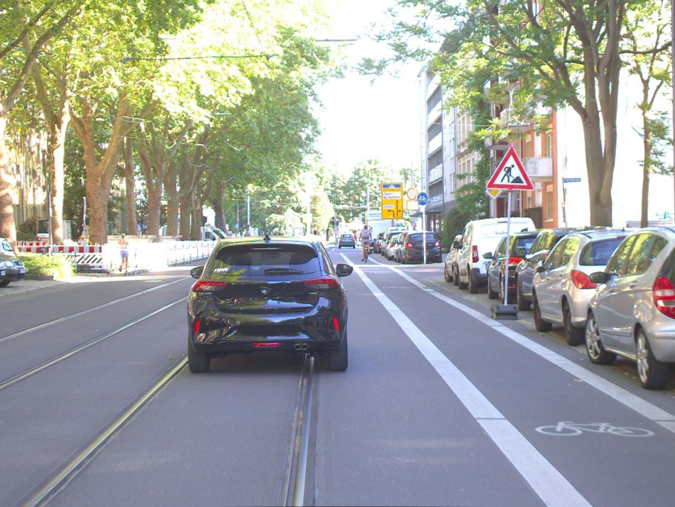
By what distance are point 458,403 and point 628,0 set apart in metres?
33.1

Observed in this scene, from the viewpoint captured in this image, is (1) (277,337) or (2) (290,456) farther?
(1) (277,337)

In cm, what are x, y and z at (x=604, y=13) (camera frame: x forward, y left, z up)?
(4105, -758, 676)

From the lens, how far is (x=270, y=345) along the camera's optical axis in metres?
14.5

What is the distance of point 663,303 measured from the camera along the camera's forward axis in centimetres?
1373

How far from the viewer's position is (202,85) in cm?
6490

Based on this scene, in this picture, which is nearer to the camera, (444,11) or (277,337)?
(277,337)

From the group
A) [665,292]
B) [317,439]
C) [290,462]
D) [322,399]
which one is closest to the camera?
[290,462]

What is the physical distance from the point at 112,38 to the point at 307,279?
160 ft

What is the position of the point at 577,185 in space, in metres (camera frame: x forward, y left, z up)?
(63.60, -10.57, 2.98)

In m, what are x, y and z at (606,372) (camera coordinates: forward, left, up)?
(15.73, -2.93, -1.29)

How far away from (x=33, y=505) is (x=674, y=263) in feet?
25.3

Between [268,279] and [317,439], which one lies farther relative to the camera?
[268,279]

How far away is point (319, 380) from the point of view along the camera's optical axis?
14.8 metres

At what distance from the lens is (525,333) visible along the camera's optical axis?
21.4 metres

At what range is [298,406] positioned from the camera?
12355 millimetres

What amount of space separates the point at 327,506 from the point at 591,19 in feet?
118

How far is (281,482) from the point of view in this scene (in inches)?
344

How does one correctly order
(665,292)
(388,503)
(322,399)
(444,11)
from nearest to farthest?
(388,503), (322,399), (665,292), (444,11)

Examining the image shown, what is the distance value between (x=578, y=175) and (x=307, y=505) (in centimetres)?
5080

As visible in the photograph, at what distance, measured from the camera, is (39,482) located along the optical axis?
881 centimetres

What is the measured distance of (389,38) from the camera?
39605mm

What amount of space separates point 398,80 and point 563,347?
20213mm
